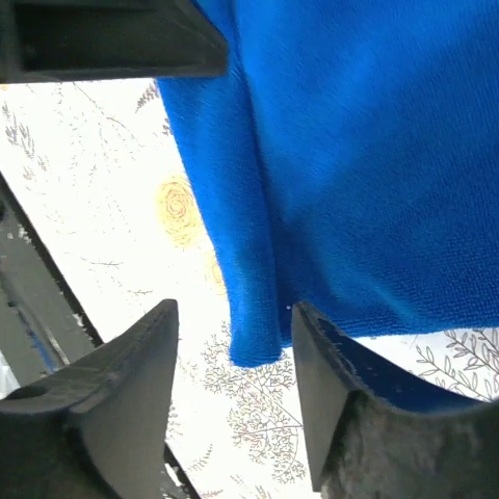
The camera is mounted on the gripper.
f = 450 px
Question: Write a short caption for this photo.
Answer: Black gripper fingers reach toward a folded blue cloth on a white surface with a botanical print.

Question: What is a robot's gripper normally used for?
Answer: grasping and holding objects

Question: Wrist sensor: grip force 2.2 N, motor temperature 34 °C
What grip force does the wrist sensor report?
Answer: 2.2 N

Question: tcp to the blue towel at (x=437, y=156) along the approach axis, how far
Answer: about 2.9 centimetres

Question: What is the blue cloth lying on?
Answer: a white surface with a plant pattern

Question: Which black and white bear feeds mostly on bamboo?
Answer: the giant panda

